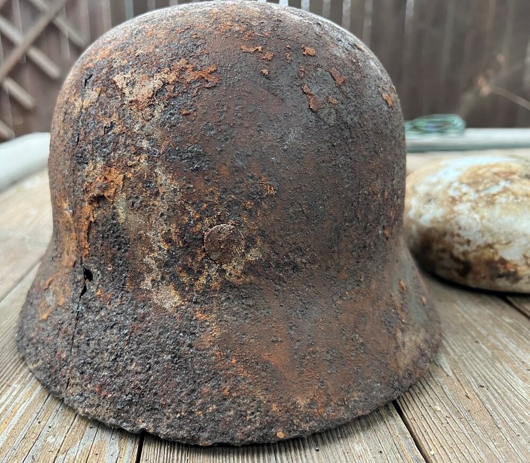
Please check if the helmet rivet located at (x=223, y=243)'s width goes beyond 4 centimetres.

No

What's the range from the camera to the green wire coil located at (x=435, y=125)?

88.8 centimetres

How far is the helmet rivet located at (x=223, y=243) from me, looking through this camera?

36.6 centimetres

